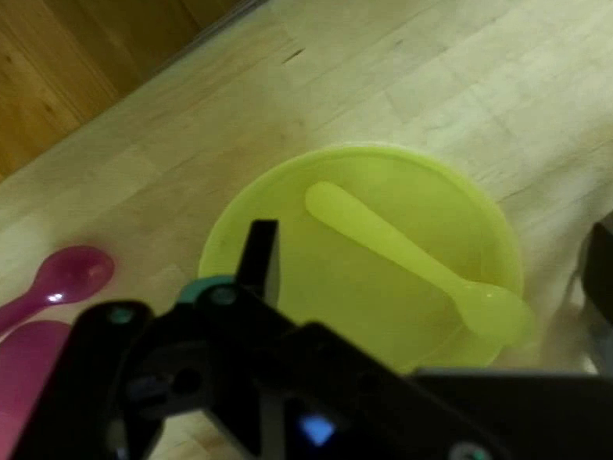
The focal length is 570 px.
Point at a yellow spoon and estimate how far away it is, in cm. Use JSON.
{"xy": [398, 247], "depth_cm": 33.5}
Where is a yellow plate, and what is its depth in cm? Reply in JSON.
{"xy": [345, 280], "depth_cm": 34.5}
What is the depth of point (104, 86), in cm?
118.6
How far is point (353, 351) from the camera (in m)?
0.092
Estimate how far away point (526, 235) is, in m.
0.336
